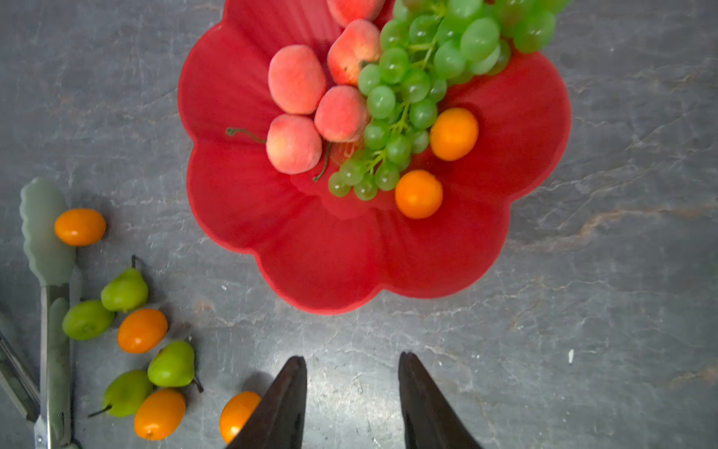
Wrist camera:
the red fruit bowl near 330,263 L/R: left
tool tip to the red fruit bowl near 330,263 along axis (centimetres): 8.6
